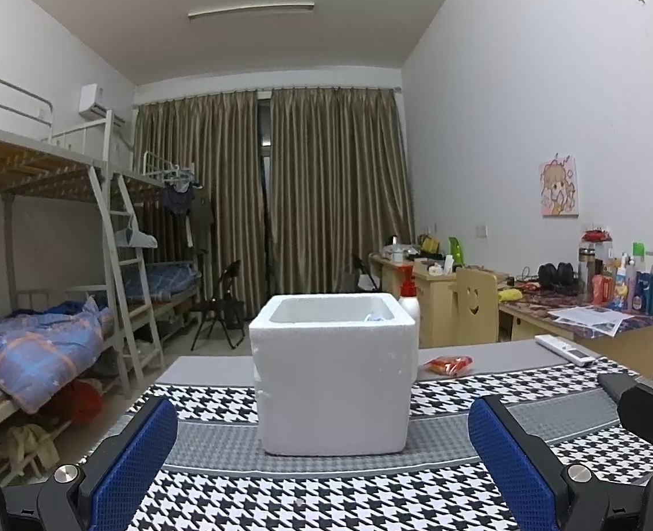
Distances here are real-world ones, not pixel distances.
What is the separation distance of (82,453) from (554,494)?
1878mm

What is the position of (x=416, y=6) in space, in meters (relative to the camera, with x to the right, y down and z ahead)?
(0.818, -2.378, 2.511)

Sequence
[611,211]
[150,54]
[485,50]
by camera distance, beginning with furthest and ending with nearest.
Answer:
[150,54], [485,50], [611,211]

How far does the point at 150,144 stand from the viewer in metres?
3.698

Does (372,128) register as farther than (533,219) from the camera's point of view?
Yes

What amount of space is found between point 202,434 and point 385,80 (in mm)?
4360

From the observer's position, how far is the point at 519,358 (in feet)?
2.028

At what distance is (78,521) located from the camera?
44mm

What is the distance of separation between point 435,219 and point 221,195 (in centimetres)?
229.8

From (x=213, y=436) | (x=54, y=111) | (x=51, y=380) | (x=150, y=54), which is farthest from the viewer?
(x=150, y=54)

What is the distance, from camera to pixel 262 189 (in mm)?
3892

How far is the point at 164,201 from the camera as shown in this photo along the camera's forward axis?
283.5cm

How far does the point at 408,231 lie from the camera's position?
3.954 metres

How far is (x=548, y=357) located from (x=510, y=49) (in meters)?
1.941

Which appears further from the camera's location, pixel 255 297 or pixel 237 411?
pixel 255 297

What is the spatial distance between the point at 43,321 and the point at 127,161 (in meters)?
2.976

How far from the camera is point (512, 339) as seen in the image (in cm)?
111.6

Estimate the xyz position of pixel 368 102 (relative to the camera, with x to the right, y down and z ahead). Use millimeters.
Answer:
(491, -1934, 3855)

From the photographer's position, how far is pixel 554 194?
4.933 ft

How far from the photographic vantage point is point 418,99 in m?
3.427

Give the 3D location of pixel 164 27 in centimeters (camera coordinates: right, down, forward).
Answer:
(-152.5, -232.5, 257.0)

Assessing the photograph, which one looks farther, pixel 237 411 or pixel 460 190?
pixel 460 190

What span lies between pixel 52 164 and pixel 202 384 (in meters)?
1.683
